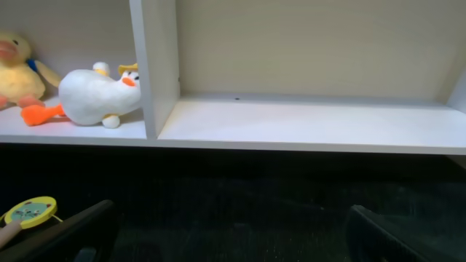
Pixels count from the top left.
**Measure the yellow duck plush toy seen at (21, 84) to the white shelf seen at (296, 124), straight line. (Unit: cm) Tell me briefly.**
Best guess: 44.0 cm.

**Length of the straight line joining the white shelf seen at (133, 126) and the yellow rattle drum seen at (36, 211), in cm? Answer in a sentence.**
That's roughly 15.2 cm.

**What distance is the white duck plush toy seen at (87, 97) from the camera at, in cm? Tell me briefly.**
Roughly 31.0 cm.

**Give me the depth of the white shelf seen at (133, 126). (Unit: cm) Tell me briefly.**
Depth: 33.5 cm.

